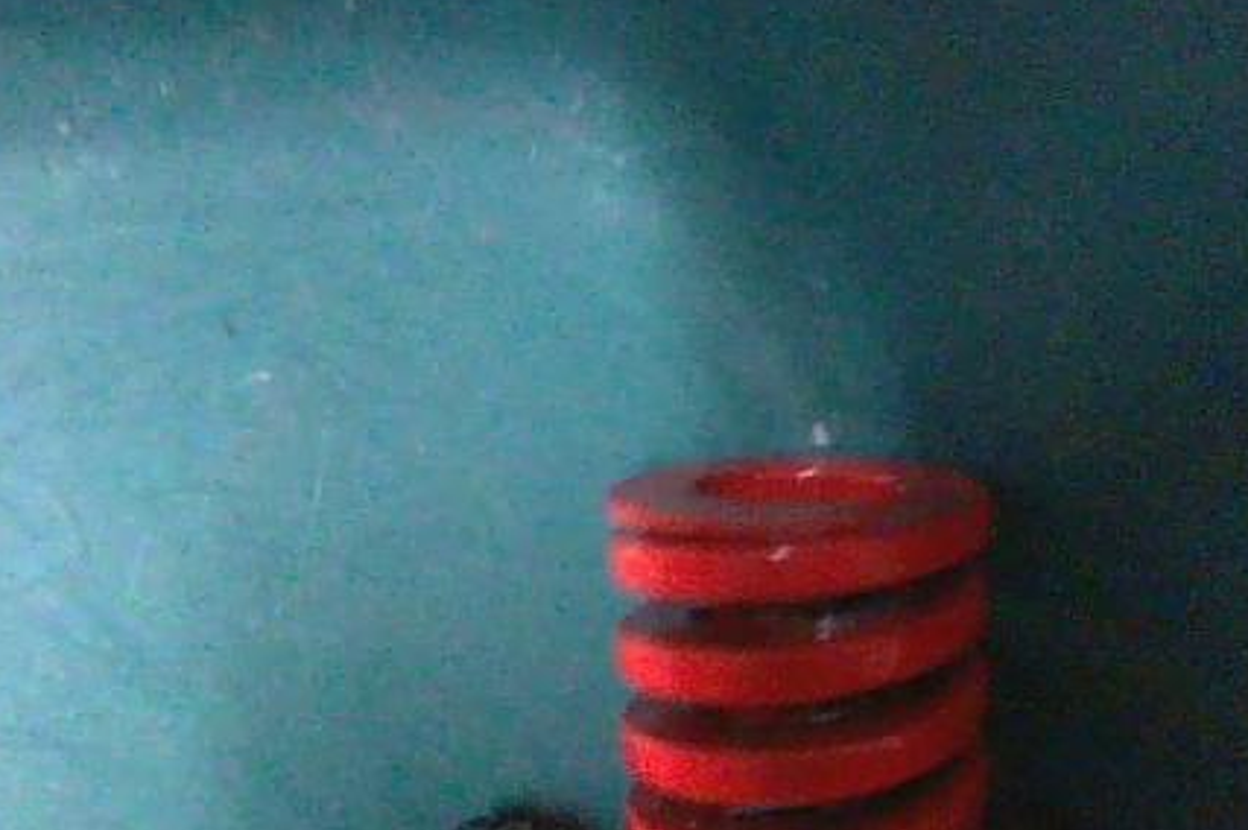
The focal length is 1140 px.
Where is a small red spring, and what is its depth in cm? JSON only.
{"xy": [802, 661], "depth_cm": 7.6}
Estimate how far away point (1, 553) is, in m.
0.082
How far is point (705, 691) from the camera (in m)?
0.077
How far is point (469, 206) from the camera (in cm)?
9.0
